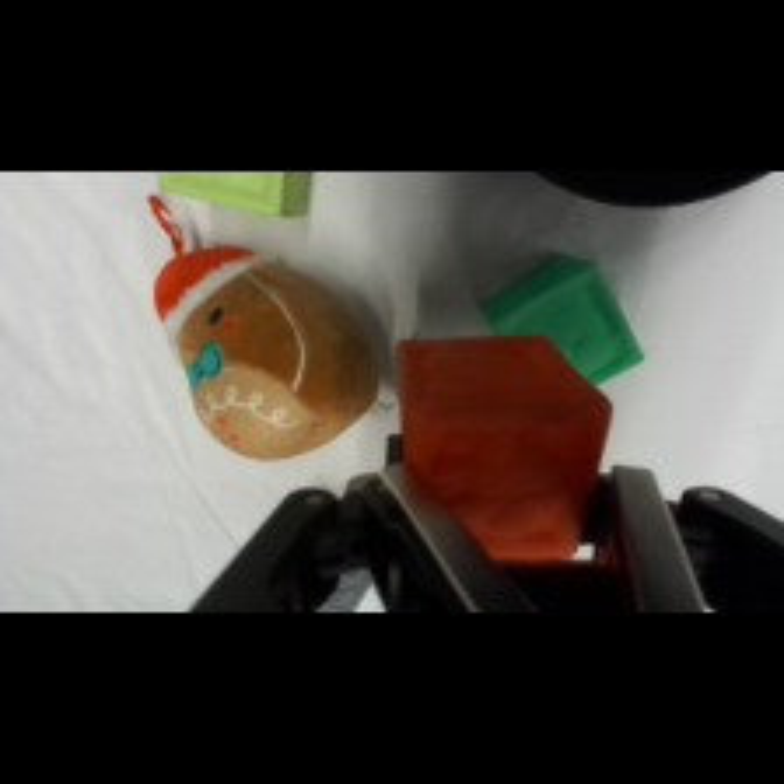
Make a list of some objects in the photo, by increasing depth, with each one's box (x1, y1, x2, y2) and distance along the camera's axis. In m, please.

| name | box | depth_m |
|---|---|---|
| brown gingerbread plush toy | [150, 200, 378, 462] | 0.181 |
| green cube | [483, 256, 644, 385] | 0.197 |

